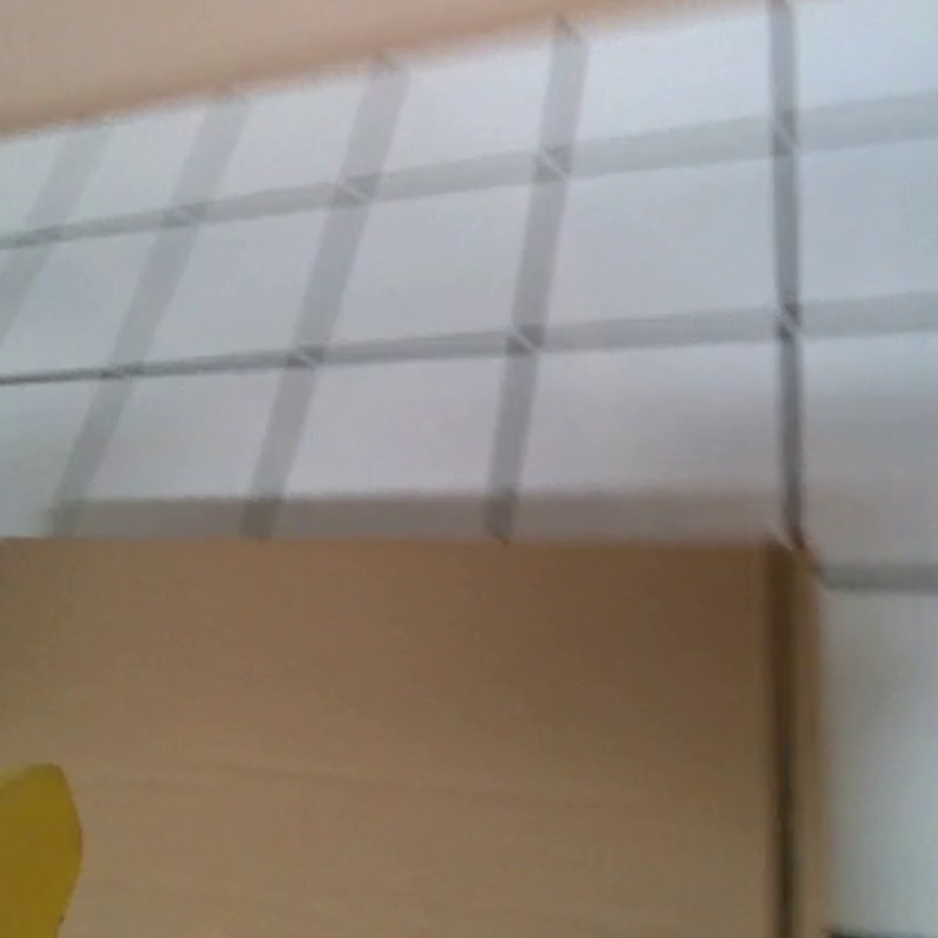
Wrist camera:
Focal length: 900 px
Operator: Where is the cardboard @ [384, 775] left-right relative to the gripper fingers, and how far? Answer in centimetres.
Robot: left: 3.1 cm
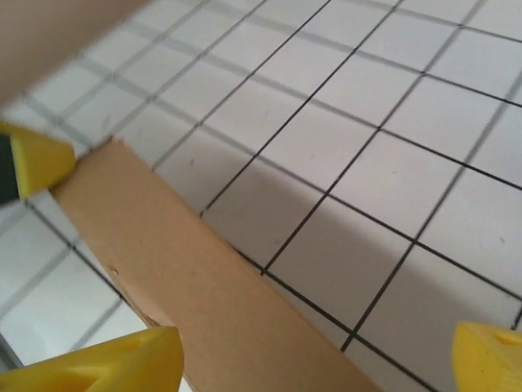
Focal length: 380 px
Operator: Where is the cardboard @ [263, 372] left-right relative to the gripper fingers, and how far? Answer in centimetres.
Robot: left: 2.0 cm
